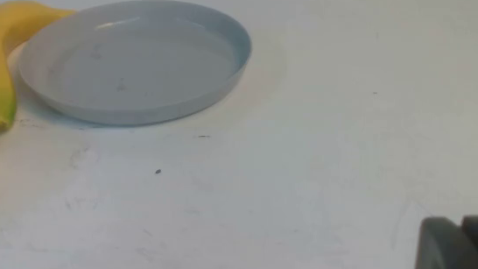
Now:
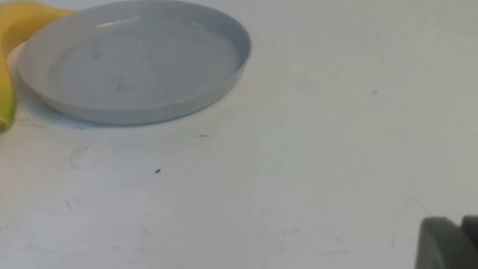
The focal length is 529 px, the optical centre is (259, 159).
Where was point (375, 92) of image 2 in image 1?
[374, 92]
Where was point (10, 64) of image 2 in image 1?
[10, 64]
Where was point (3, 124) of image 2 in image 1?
[3, 125]
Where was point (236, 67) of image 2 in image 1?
[236, 67]
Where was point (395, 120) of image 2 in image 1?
[394, 120]
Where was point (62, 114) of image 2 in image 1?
[62, 114]
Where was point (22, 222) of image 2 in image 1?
[23, 223]
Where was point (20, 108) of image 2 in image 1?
[20, 108]
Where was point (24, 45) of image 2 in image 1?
[24, 45]
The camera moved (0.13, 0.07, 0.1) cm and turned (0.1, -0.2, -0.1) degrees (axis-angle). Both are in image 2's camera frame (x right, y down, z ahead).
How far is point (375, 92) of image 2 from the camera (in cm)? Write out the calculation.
Same point in image 1: (374, 92)
Lens distortion: small
Corrected for the turn = (374, 92) rotated by (-0.1, 0.2, 0.1) degrees = (376, 93)
Parallax in x = 376 - 375 = 1 px, too small to triangulate
Depth ~ 43.1 cm
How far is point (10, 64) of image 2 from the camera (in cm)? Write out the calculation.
Same point in image 1: (10, 64)
Lens distortion: small
Corrected for the turn = (10, 64) rotated by (-0.1, 0.2, 0.1) degrees = (12, 65)
Parallax in x = 12 - 10 = 2 px, too small to triangulate
Depth ~ 43.4 cm
